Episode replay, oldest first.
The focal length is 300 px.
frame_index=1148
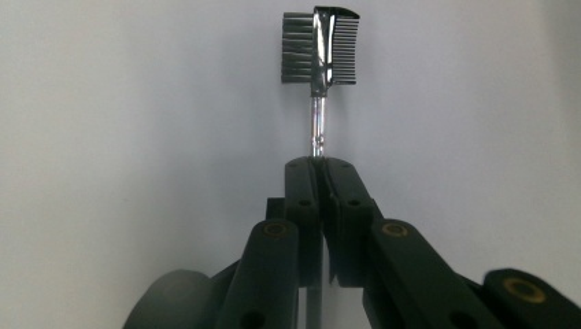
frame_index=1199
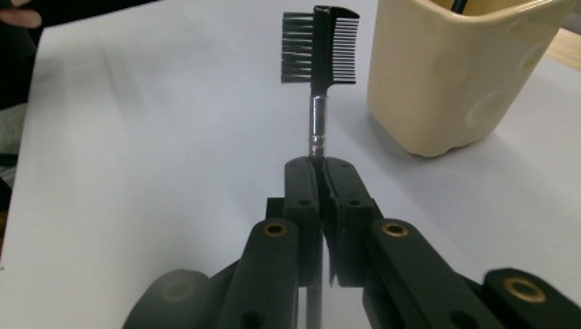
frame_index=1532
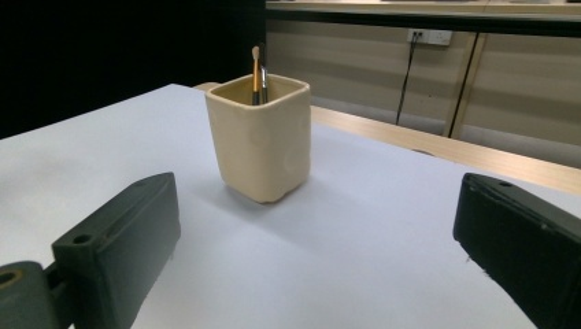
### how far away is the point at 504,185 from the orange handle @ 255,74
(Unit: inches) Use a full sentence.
The orange handle @ 255,74 and the point at 504,185 are 10.9 inches apart.

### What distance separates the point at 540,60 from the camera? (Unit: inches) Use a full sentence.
The point at 540,60 has a depth from the camera of 44.2 inches.

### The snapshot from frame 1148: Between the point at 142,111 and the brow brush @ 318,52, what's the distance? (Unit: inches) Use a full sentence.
A string stretched from the point at 142,111 to the brow brush @ 318,52 would measure 3.2 inches.

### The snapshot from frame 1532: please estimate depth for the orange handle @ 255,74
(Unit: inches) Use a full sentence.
The orange handle @ 255,74 appears at a camera distance of 12.6 inches.

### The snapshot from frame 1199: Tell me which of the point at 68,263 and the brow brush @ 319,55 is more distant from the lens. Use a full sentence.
Of the two, the point at 68,263 and the brow brush @ 319,55, the farther is the point at 68,263.

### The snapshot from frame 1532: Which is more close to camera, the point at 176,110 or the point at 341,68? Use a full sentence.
Between the point at 176,110 and the point at 341,68, the lens is nearest to the point at 176,110.

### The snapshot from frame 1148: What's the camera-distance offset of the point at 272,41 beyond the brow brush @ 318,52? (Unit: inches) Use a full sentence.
The point at 272,41 is more remote from the camera than the brow brush @ 318,52 by 1.2 inches.

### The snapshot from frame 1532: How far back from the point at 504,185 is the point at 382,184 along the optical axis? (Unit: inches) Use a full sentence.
The depth of the point at 382,184 exceeds that of the point at 504,185 by 10.0 inches.

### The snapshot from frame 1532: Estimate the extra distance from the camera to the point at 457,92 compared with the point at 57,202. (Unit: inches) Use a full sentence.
The depth gap between the point at 57,202 and the farther point at 457,92 is 39.0 inches.

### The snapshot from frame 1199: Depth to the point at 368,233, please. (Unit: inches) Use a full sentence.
The point at 368,233 appears at a camera distance of 2.7 inches.

